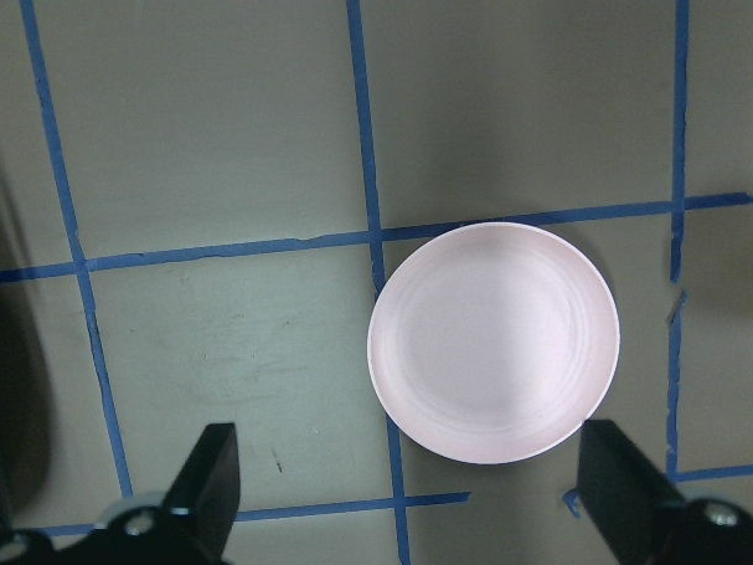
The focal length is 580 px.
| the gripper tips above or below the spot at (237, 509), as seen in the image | above |
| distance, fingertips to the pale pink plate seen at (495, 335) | 33.2cm |
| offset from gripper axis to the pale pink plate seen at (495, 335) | right by 8.8cm; down by 6.0cm |
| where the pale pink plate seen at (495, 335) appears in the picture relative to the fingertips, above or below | above |
